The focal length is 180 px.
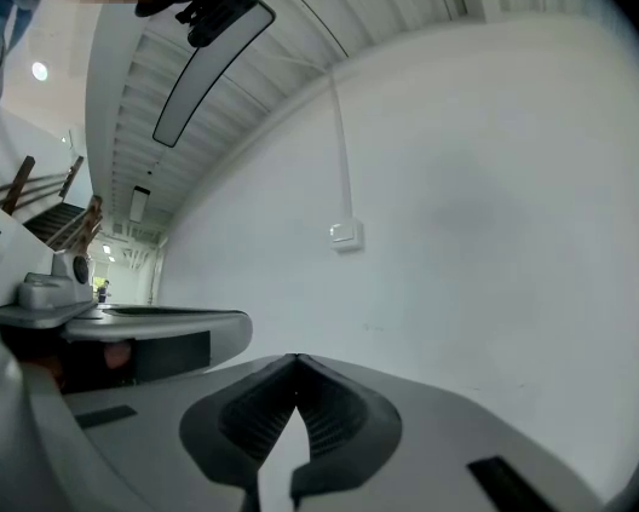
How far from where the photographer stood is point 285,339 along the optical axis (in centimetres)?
60.9

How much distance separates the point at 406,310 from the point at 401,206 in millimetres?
283

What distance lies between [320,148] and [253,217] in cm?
47.7

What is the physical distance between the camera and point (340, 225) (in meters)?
0.545

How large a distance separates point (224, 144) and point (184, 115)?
2.209 ft

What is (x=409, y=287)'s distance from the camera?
435mm

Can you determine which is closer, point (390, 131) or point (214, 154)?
point (390, 131)

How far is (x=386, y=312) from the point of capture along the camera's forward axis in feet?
1.473

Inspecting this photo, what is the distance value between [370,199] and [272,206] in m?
0.479

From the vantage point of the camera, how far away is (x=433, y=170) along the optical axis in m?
0.460

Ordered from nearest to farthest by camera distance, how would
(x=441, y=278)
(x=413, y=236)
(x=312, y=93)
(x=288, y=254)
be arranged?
(x=441, y=278) → (x=413, y=236) → (x=288, y=254) → (x=312, y=93)

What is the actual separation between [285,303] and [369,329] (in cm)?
32.5

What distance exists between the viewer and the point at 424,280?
1.374 ft

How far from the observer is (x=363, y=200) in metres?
0.569

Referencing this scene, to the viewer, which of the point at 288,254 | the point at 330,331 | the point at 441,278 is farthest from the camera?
the point at 288,254

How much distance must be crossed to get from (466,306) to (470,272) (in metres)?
0.077

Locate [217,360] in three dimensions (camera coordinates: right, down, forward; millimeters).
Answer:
(-61, 64, 91)

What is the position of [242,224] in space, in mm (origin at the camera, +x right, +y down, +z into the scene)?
(-430, -180, 967)

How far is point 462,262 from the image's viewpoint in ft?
1.236

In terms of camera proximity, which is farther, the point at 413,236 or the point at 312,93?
the point at 312,93

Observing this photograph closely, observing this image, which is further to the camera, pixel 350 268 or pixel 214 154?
pixel 214 154

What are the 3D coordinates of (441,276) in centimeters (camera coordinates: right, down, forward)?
(29.1, 4.7, 39.8)

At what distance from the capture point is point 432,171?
1.515 ft
